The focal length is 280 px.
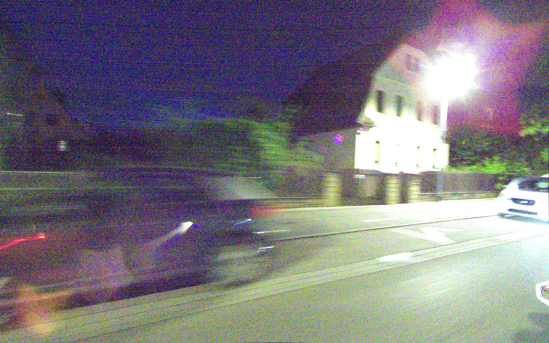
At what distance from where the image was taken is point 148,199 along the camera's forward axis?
321 centimetres

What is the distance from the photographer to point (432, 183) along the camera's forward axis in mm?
14835

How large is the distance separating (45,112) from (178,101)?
3337 centimetres

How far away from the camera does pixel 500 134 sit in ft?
80.0

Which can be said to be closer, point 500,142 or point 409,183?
point 409,183

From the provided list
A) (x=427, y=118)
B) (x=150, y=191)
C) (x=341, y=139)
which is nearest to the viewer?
(x=150, y=191)

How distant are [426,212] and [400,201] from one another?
3288mm

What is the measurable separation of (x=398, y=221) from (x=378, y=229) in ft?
5.10

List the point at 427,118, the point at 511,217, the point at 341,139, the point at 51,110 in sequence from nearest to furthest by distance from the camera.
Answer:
the point at 511,217 → the point at 341,139 → the point at 427,118 → the point at 51,110

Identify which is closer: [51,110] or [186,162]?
[186,162]

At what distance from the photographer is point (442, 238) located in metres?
6.66

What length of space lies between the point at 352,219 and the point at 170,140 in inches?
227

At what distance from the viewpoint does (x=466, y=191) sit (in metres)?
16.4

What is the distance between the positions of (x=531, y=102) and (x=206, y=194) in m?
21.7

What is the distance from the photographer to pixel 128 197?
4264mm

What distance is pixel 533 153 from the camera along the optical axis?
21.1 meters

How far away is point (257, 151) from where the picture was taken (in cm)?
909

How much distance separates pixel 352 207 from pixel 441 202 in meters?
5.69

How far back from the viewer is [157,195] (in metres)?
3.22

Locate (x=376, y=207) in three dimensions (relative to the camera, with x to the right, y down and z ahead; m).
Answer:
(3.93, 1.29, 11.06)

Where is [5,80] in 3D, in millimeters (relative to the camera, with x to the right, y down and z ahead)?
(-13084, -4330, 13573)

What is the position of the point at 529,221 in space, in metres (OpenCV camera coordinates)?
(8.49, 1.56, 9.45)

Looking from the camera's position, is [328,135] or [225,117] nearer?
[225,117]
